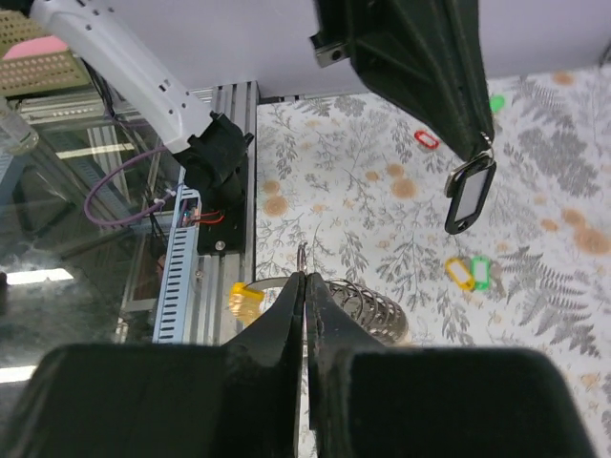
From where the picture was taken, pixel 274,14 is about 660 millimeters away.
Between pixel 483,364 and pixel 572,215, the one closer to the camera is pixel 483,364.
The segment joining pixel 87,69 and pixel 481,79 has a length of 769 millimeters.
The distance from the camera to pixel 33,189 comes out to 653 millimeters.
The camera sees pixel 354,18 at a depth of 173 millimeters.
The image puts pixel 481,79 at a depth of 153 millimeters.
